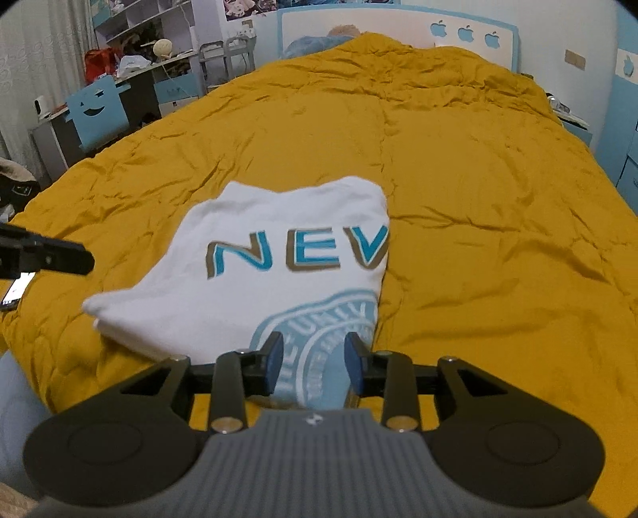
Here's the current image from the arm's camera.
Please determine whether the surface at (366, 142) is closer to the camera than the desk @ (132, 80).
yep
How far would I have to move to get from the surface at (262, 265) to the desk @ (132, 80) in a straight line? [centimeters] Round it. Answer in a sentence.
A string stretched from the surface at (262, 265) to the desk @ (132, 80) would measure 248 centimeters.
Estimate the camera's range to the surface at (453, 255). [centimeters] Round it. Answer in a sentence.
The distance from the camera to the surface at (453, 255) is 33 centimeters.
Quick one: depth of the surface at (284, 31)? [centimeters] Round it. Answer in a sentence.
The distance between the lens and the surface at (284, 31) is 160 centimeters.
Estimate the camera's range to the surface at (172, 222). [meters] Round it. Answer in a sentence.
Relative to the camera, the surface at (172, 222) sits at a depth of 0.42 meters.
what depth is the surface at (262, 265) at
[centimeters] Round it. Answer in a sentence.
The depth of the surface at (262, 265) is 30 centimeters.
